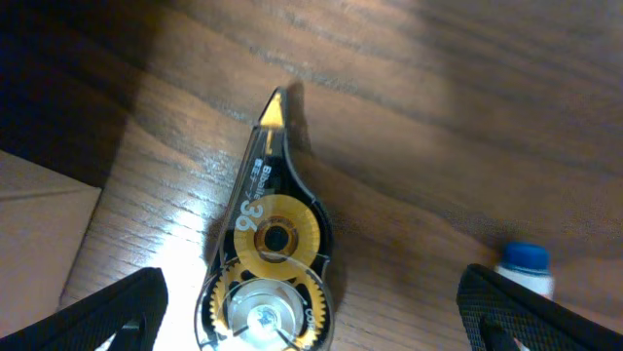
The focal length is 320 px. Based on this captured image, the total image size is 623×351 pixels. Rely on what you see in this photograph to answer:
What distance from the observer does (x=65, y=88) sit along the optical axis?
0.381 feet

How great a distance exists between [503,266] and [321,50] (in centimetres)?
10.1

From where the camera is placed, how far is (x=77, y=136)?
11.7 cm

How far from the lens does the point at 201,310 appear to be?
10.6 cm

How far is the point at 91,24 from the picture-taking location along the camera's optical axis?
116mm

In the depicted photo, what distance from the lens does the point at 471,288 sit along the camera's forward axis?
87mm

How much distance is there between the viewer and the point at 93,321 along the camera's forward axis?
0.219 ft

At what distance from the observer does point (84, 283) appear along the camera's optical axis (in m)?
0.118

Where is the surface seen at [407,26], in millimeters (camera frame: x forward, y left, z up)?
(116, -37, 54)

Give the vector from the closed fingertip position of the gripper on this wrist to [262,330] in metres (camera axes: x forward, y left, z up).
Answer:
(0.011, 0.015, -0.017)

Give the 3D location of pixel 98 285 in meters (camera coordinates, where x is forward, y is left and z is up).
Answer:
(0.118, 0.079, -0.042)

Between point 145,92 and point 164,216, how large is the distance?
0.047 m

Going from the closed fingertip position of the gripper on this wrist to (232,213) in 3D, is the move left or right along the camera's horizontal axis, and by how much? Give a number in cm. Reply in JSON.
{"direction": "left", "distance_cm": 2.5}

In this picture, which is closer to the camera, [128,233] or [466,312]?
[466,312]

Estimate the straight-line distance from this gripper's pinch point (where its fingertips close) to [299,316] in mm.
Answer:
17

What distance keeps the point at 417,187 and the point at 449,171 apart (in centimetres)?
1.4

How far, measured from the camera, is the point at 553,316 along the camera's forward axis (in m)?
0.065

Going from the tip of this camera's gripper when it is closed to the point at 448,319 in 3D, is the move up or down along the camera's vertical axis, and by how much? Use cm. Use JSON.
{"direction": "down", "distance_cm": 2.0}

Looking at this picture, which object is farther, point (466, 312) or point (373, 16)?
point (373, 16)

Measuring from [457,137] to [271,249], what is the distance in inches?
3.10

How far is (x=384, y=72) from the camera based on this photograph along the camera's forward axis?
0.382ft

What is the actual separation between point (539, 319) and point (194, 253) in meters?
0.105

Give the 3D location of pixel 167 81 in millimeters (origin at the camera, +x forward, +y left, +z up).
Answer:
(116, 52, 34)

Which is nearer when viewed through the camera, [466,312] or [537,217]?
[466,312]

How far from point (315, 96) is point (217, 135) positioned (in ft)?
0.128
